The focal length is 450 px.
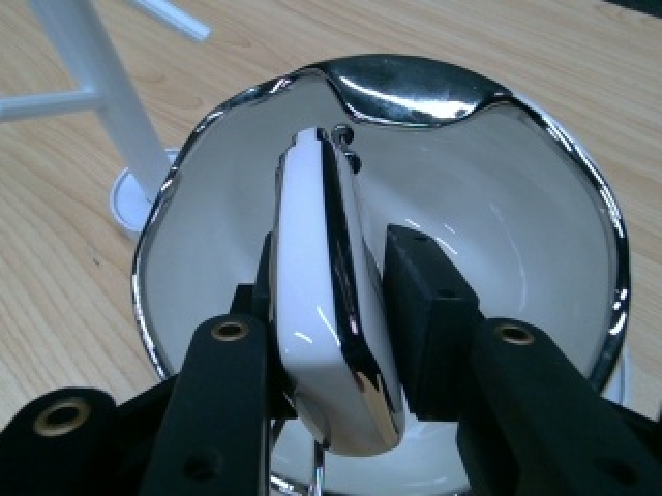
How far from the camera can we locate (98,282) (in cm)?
22.6

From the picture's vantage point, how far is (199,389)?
0.198 ft

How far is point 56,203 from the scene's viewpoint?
0.837 ft

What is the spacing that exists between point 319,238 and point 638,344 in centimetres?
17.7

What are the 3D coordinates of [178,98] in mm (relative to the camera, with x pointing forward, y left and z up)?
(295, 102, 100)

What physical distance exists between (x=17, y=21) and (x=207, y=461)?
0.45 meters

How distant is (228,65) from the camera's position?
1.011ft

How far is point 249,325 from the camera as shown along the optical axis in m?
0.08

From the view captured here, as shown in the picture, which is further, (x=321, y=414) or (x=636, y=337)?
(x=636, y=337)

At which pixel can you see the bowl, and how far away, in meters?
(534,238), 0.137 meters

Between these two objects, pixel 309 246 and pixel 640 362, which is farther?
pixel 640 362

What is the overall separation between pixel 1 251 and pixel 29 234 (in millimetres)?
17

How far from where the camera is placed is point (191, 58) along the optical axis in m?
0.32

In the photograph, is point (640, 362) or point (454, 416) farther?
point (640, 362)

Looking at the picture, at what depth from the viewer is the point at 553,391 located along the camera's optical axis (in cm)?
6.1

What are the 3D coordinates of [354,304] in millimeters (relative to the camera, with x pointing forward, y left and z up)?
(77, -4, -10)

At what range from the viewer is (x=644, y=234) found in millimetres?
222

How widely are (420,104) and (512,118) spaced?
2.6 centimetres
